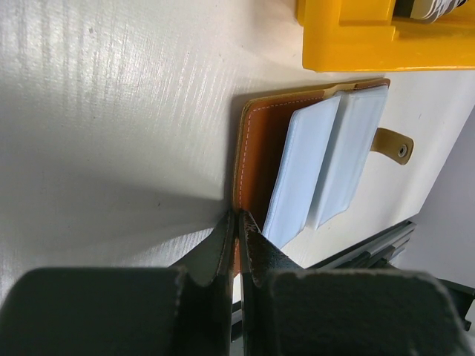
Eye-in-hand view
Q1. What lateral offset separates the wallet from the gripper's fingertips? Reply in plain English.
A1. 3.4 centimetres to the right, approximately.

Q2. From the tips of the fingers, how far forward along the approach axis is the wallet? Reply in plain English.
A2. 3.1 centimetres.

